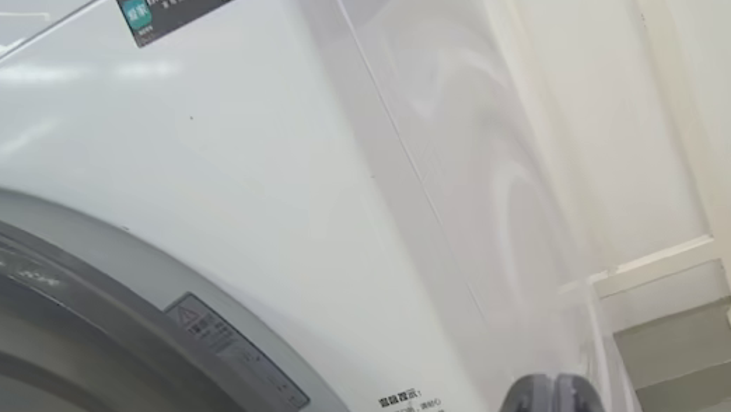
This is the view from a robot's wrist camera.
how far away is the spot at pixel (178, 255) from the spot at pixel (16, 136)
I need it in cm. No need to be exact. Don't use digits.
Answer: eight centimetres
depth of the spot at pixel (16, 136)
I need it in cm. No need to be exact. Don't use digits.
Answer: thirty-four centimetres
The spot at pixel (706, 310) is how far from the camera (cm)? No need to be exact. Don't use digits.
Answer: one hundred seven centimetres
